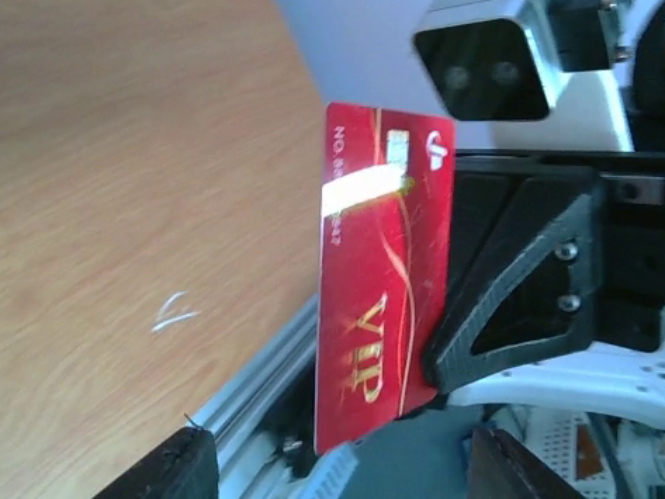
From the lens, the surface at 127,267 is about 42.4 centimetres away.
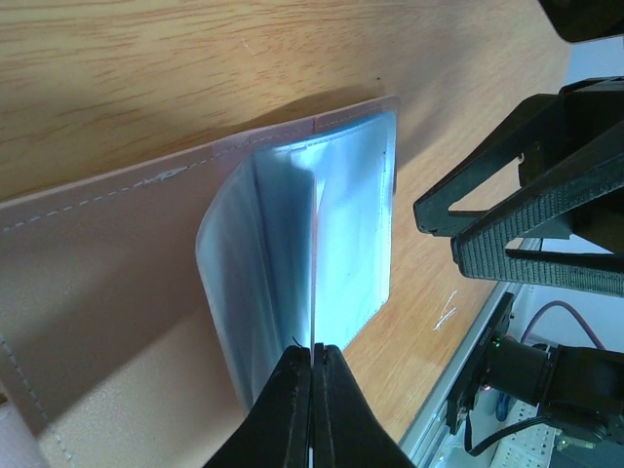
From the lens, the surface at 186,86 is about 9.6 centimetres away.
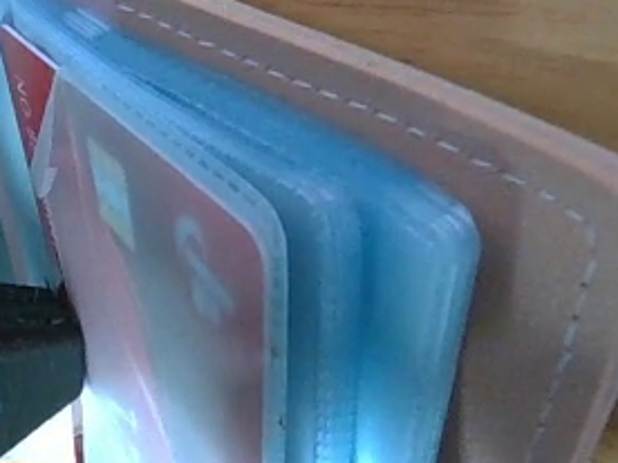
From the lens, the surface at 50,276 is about 12.5 centimetres away.
